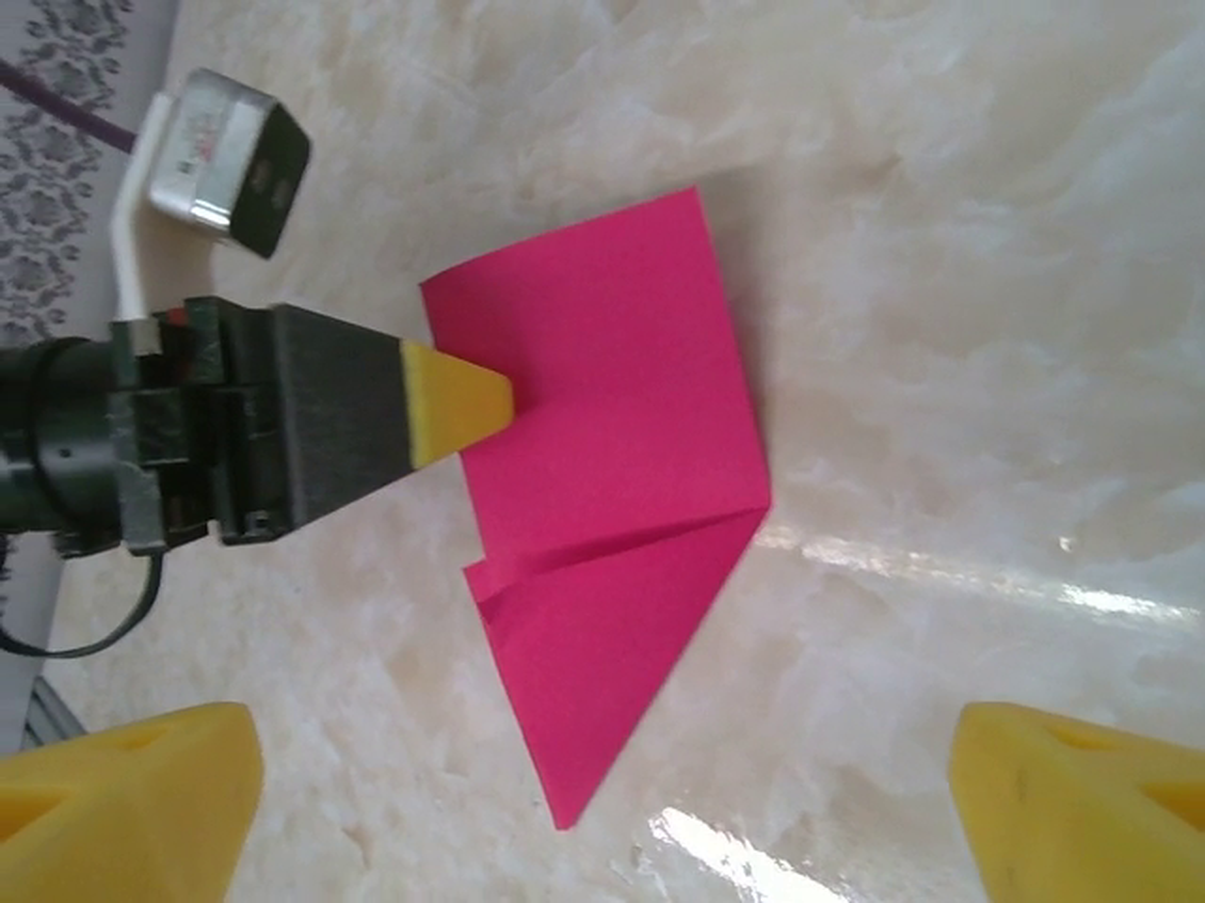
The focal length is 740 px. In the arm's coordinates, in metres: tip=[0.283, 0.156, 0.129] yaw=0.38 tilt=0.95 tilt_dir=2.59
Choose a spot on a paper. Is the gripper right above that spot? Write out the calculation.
Paper: at (622, 497)
Spot straight below the gripper: (915, 695)
Error right in the picture ≈ -0.079 m
Error up in the picture ≈ 0.059 m
Picture right, in the arm's axes = (cos(yaw), sin(yaw)) = (cos(0.38), sin(0.38)) = (0.929, 0.371)
Picture up, in the arm's axes = (-sin(yaw), cos(yaw)) = (-0.371, 0.929)
Move = error right * picture right + error up * picture up = -0.079 * (0.929, 0.371) + 0.059 * (-0.371, 0.929) = (-0.095, 0.026) m
Goal = tip + move = (0.283, 0.156) + (-0.095, 0.026) = (0.188, 0.182) m
Distance to move = sqrt((-0.095)^2 + 0.026^2) = 0.098 m
Lined up (within 0.02 m)? 0.098 >= 0.02, so no
